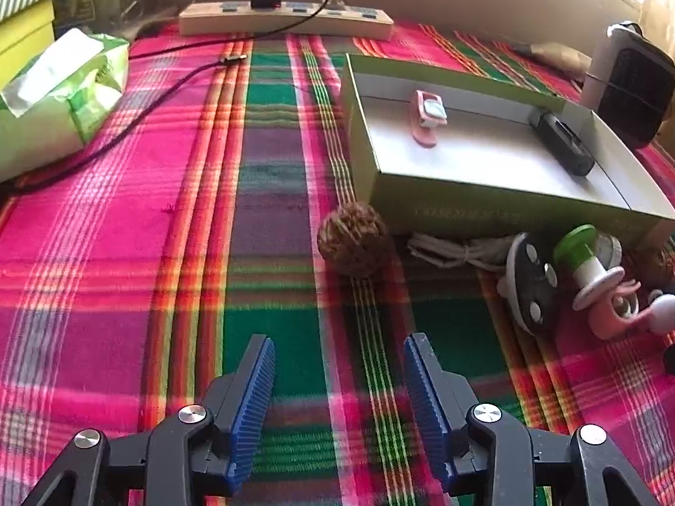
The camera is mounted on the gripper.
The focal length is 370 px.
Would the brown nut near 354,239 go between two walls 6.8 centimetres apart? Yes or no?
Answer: yes
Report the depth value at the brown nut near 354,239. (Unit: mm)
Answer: Approximately 136 millimetres.
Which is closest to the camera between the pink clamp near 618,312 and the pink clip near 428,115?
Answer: The pink clamp is nearer.
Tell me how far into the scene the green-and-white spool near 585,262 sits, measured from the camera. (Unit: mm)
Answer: It's 147 millimetres away.
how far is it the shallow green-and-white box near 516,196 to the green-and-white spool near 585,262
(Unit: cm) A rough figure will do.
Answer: Estimated: 5 centimetres.
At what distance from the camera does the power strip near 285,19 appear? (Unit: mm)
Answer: Approximately 349 millimetres.
